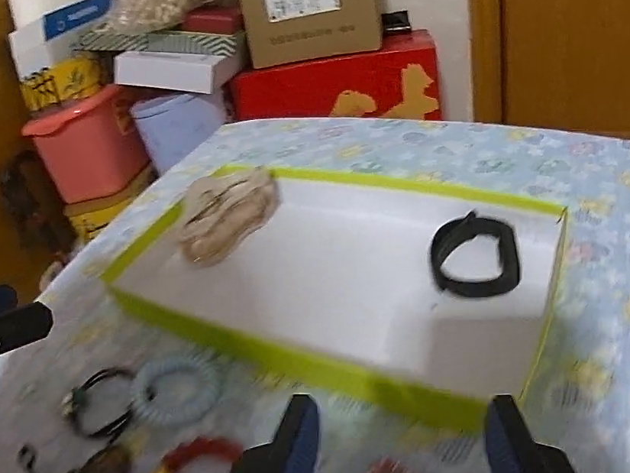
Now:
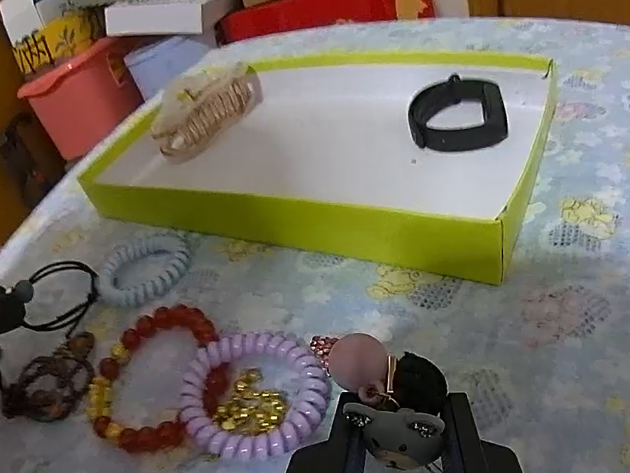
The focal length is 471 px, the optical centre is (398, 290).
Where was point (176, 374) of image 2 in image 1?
out of view
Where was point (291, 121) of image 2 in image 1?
[311, 237]
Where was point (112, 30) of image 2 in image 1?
[121, 79]
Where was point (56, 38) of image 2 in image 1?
[65, 80]
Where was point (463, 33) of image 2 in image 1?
[476, 144]
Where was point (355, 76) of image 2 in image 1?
[375, 197]
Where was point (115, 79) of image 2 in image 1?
[120, 128]
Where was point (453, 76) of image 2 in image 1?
[472, 213]
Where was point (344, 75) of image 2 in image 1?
[365, 195]
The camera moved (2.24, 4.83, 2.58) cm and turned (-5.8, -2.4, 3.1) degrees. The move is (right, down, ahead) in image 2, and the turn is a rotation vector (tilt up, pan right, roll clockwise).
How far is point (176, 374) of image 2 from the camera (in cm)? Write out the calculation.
In image 1: out of view, so can't triangulate
Depth ≈ 17.7 cm
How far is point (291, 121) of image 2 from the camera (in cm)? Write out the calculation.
In image 1: (311, 237)
Lens distortion: too large to triangulate
Depth ≈ 30.2 cm
